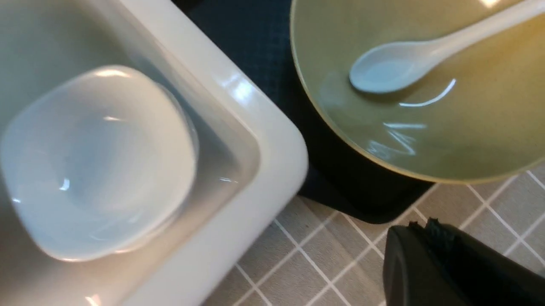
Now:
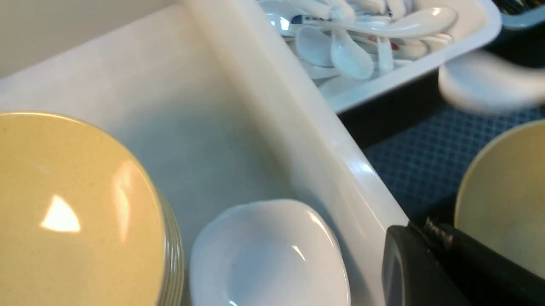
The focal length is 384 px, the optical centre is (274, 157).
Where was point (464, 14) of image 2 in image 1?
out of view
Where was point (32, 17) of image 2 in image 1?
out of view
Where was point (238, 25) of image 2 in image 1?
out of view
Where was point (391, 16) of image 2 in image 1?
out of view
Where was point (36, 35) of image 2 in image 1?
out of view
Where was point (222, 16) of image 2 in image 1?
out of view
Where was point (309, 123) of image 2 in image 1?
out of view
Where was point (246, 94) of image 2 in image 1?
out of view
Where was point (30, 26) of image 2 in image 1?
out of view
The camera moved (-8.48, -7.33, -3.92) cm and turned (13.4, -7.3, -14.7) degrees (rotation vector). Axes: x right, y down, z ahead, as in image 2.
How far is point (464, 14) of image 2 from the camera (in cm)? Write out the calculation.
Match in image 1: out of view, so can't triangulate
Depth by eye: about 38.1 cm
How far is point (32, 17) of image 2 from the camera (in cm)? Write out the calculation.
Match in image 1: out of view, so can't triangulate
Depth by eye: about 44.0 cm
